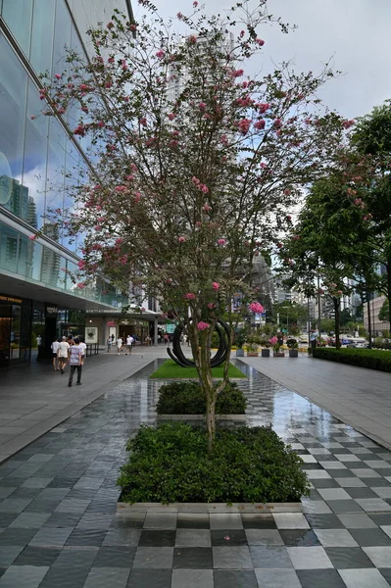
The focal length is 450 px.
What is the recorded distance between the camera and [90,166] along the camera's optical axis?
26.9 ft

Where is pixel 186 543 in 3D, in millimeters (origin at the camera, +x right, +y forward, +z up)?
(-77, 3918, -2169)

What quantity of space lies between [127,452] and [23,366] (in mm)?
16845

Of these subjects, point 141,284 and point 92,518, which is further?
point 141,284

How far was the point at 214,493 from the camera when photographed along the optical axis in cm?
453

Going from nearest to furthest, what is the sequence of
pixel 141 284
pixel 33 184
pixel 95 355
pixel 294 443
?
1. pixel 141 284
2. pixel 294 443
3. pixel 33 184
4. pixel 95 355

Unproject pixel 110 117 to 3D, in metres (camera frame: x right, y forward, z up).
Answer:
(-1.18, 6.25, 2.46)

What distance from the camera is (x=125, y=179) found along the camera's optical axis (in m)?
5.99

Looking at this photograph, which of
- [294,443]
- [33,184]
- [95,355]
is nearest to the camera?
[294,443]

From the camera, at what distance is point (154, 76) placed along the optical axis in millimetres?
6289

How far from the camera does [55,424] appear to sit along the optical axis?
8.74m

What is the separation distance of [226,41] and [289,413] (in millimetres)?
7739

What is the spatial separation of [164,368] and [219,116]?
16.5 meters

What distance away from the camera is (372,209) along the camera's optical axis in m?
16.9

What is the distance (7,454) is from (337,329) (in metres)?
26.3

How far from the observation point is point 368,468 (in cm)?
618

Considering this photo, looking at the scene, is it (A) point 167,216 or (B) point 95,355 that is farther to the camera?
(B) point 95,355

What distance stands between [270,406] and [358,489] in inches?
237

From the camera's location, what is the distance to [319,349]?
100ft

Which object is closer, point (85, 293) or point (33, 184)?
point (33, 184)

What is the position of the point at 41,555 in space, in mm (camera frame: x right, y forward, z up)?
(-1267, 3711, -2151)

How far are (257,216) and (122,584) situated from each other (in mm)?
4378

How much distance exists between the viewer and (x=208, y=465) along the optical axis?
4820 mm
